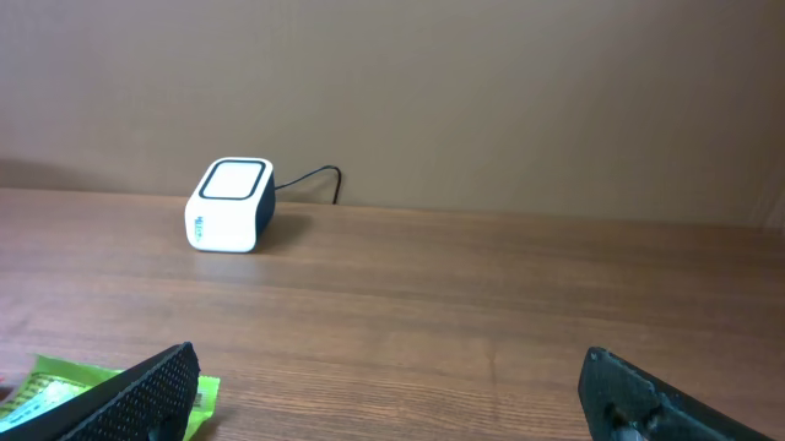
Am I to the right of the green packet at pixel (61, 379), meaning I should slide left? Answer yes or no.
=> yes
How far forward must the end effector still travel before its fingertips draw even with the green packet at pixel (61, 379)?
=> 13 centimeters
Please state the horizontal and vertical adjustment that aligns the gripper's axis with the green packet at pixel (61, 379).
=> 23 centimeters left, then 15 centimeters down
